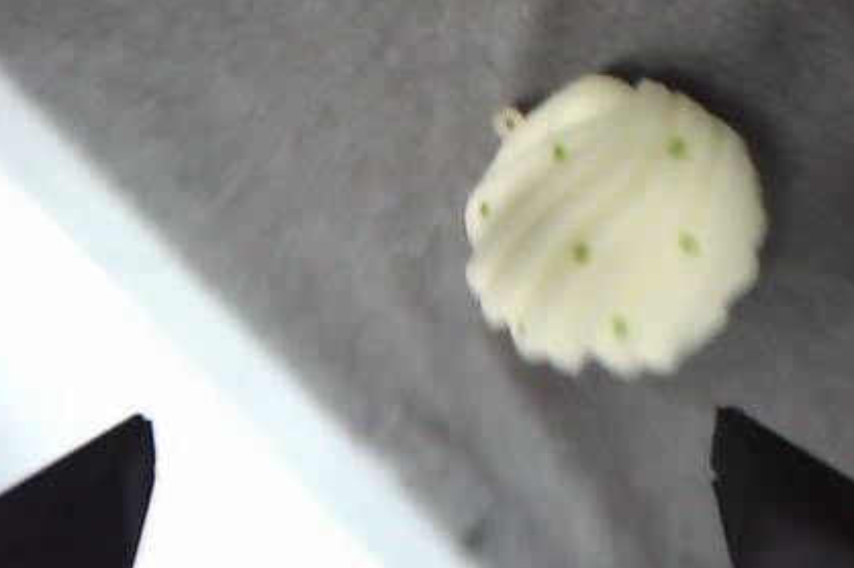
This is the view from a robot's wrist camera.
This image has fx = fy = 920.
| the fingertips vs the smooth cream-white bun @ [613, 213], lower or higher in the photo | lower |
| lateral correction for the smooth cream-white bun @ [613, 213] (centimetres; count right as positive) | 3.2 |
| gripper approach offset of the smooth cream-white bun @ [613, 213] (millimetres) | 52 |
